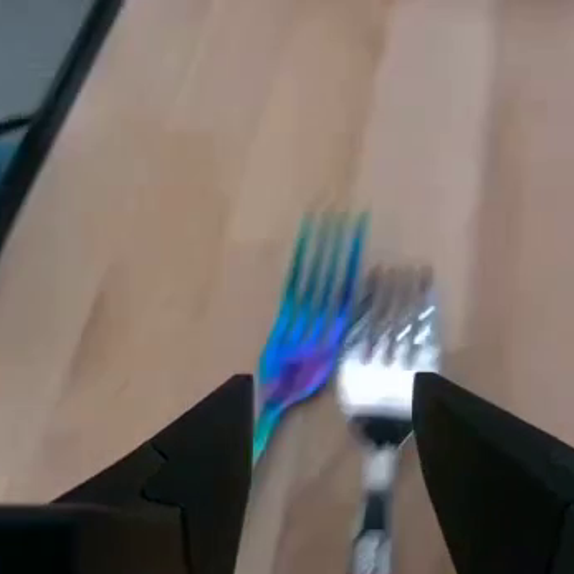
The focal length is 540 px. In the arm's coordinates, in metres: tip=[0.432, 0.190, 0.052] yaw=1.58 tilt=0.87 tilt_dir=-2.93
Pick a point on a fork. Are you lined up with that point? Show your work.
Fork: pixel (301, 349)
Where the gripper would land if lowered vertically: (363, 440)
Gap right in the picture ≈ -0.019 m
Gap up in the picture ≈ 0.031 m
Picture right, in the arm's axes = (cos(yaw), sin(yaw)) = (cos(1.58), sin(1.58)) = (-0.009, 1.000)
Picture up, in the arm's axes = (-sin(yaw), cos(yaw)) = (-1.000, -0.009)
Move = gap right · picture right + gap up · picture up = -0.019 · (-0.009, 1.000) + 0.031 · (-1.000, -0.009) = (-0.031, -0.019) m
New position = tip + move = (0.432, 0.190) + (-0.031, -0.019) = (0.401, 0.171) m
Length of the move = √((-0.031)² + (-0.019)²) = 0.036 m
Lined up (within 0.02 m)? 0.036 ≥ 0.02, so no
